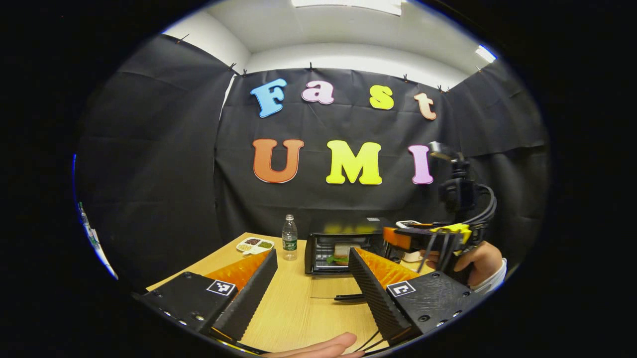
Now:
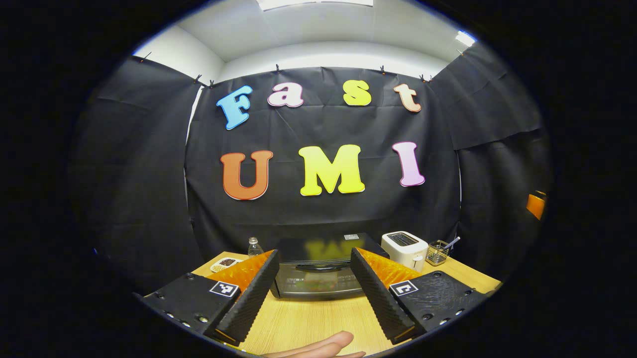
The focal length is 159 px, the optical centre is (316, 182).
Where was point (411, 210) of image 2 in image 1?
[420, 205]
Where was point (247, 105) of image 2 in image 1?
[281, 97]
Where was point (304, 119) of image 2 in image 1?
[333, 116]
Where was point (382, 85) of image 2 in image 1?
[404, 92]
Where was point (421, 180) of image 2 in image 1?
[430, 179]
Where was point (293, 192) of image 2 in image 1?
[319, 179]
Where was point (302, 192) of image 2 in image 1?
[328, 179]
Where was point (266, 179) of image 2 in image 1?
[296, 165]
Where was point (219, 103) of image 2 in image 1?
[253, 92]
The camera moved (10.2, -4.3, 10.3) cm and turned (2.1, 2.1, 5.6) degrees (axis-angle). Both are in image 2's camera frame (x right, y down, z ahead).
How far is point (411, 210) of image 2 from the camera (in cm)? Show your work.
In image 1: (420, 205)
Lens distortion: too large to triangulate
Depth by eye ~ 74.8 cm
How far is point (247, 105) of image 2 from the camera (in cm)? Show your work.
In image 1: (281, 97)
Lens distortion: too large to triangulate
Depth by eye ~ 83.1 cm
